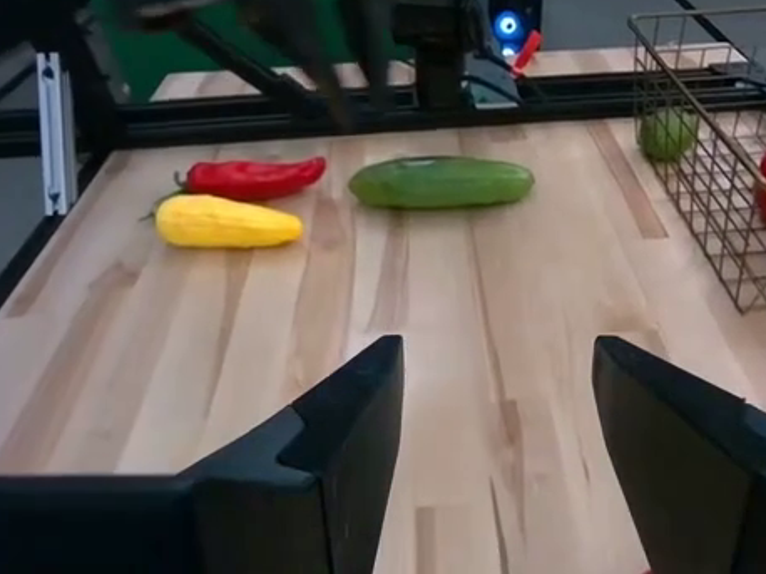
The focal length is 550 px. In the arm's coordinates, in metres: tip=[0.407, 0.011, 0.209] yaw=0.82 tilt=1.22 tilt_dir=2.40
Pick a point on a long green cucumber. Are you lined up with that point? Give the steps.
Long green cucumber: at (440, 179)
Spot straight below the gripper: below the image
Error right in the image ~ -0.035 m
Error up in the image ~ 0.339 m
Image right, in the arm's axes = (cos(yaw), sin(yaw)) = (cos(0.82), sin(0.82)) = (0.682, 0.731)
Image up, in the arm's axes = (-sin(yaw), cos(yaw)) = (-0.731, 0.682)
Move = error right * image right + error up * image up = -0.035 * (0.682, 0.731) + 0.339 * (-0.731, 0.682) = (-0.272, 0.206) m
New position = tip + move = (0.407, 0.011) + (-0.272, 0.206) = (0.135, 0.217) m
Length of the move = sqrt((-0.272)**2 + 0.206**2) = 0.341 m
Lined up (within 0.02 m)? 0.341 >= 0.02, so no
